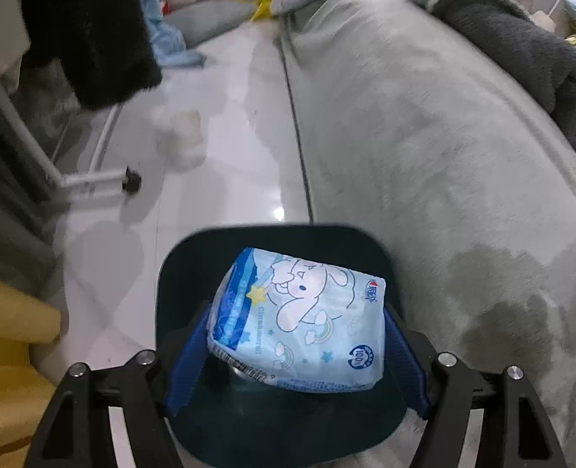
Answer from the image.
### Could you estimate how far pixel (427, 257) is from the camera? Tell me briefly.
Roughly 19.4 cm.

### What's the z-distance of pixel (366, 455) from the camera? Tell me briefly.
21.6 cm, roughly.

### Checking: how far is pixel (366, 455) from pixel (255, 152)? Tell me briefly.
I'd say 63.6 cm.

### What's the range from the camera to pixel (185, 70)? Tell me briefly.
Roughly 72.8 cm.

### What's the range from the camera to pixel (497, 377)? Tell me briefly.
Estimated at 5.7 cm.

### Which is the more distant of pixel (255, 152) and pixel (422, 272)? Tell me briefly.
It's pixel (255, 152).

